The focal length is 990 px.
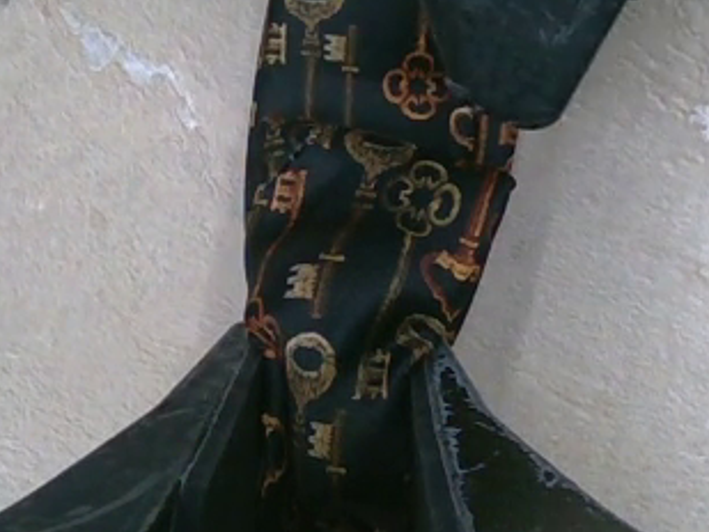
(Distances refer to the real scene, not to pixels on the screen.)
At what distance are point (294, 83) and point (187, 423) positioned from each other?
5.7 cm

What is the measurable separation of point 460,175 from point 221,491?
6.2 cm

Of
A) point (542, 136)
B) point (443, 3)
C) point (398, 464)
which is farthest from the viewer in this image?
point (542, 136)

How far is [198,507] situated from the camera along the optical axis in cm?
8.7

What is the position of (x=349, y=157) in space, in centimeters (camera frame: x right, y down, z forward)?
(-0.1, -1.5, 13.5)

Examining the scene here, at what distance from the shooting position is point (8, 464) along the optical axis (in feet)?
0.52

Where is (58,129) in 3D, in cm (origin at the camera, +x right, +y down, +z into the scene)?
(-4.8, -2.2, 16.1)

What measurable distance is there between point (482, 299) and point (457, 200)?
0.03 metres

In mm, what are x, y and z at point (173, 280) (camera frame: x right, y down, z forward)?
(-28, 2, 159)

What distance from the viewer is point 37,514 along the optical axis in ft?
0.27

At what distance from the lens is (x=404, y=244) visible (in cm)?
12.9

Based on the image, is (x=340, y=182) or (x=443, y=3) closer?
(x=443, y=3)

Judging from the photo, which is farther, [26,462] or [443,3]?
[26,462]

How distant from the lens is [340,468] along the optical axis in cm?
12.3

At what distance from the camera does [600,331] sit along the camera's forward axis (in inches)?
6.11

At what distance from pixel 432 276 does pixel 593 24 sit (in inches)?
1.59

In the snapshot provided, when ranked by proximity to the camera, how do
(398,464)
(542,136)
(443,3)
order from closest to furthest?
(443,3) < (398,464) < (542,136)

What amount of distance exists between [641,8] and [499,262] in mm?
48

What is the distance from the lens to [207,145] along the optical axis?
15.9 centimetres

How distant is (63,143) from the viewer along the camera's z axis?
161 millimetres

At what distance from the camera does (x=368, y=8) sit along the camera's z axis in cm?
14.6
